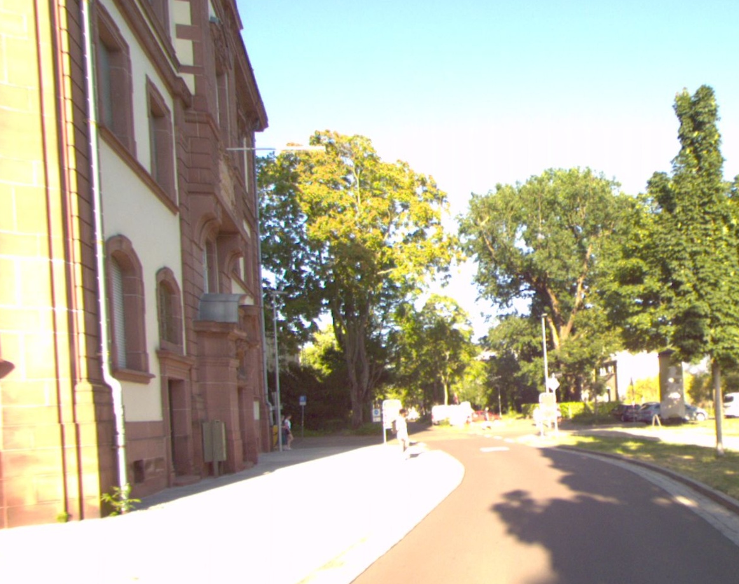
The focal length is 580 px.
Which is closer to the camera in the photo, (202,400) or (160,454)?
(160,454)

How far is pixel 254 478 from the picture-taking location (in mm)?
16308

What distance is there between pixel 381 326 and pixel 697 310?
164 ft

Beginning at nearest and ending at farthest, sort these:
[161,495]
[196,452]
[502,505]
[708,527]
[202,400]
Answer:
1. [708,527]
2. [502,505]
3. [161,495]
4. [196,452]
5. [202,400]

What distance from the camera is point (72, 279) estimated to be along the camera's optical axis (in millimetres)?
10665

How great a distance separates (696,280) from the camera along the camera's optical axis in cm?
1168

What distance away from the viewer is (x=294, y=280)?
178ft

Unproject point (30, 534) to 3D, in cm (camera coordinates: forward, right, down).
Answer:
(957, -468, 358)

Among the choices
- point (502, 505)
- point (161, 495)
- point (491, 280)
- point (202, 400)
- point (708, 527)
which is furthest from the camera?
point (491, 280)

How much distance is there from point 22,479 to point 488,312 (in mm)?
53353

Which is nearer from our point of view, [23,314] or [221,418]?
[23,314]

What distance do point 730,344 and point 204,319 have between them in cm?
1377

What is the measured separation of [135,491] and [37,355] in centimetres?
347

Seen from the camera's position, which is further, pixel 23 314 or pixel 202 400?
pixel 202 400

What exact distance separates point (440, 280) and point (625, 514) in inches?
1526

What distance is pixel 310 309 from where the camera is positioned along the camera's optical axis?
148ft

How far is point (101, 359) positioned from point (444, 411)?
210ft

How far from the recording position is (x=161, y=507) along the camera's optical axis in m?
11.8

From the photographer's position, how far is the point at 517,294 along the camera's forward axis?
55.9 meters

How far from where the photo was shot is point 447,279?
160 ft

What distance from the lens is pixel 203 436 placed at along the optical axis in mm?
16059

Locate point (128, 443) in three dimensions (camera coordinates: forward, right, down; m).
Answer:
(12.22, -4.28, 2.91)

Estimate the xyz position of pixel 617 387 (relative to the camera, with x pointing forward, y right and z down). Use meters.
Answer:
(53.51, 24.67, 8.91)
